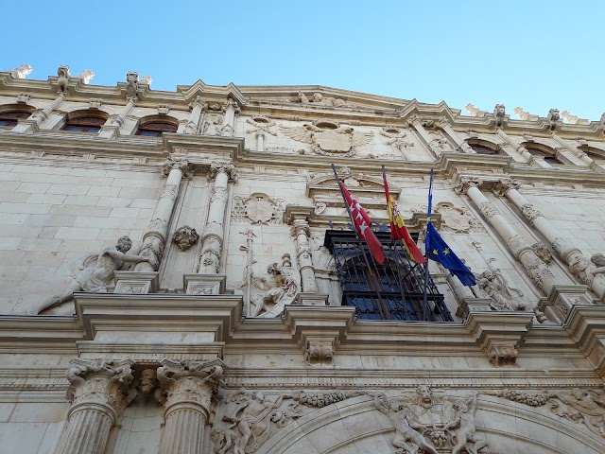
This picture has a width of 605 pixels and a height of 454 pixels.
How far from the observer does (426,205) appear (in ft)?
41.5

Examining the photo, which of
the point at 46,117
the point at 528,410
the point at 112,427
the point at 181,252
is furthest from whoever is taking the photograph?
the point at 46,117

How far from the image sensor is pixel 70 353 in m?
7.08

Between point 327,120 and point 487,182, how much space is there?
606cm

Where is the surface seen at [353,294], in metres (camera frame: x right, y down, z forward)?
(0.93, 1.24, 9.05)

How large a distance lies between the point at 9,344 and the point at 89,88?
11.8 metres

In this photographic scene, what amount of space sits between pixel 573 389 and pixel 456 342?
180cm

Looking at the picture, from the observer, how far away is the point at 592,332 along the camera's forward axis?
773cm

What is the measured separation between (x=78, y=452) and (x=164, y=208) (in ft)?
18.8

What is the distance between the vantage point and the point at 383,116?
1761 cm

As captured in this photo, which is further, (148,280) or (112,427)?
(148,280)

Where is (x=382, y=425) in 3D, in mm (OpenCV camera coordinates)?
(1081, 2680, 6660)

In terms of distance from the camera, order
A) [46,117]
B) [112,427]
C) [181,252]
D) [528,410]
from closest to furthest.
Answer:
[112,427] < [528,410] < [181,252] < [46,117]

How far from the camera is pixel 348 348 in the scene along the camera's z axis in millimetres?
7582

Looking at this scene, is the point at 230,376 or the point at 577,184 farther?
the point at 577,184

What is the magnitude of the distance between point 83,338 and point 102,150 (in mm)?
7008

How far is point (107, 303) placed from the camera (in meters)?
6.90

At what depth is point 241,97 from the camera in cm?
1683

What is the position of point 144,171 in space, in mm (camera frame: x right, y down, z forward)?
(-3954, -1381, 12289)

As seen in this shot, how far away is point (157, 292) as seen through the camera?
8.14 metres

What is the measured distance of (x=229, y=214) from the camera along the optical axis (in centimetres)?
1091

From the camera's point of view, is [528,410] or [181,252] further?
[181,252]

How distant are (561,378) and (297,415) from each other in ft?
13.6
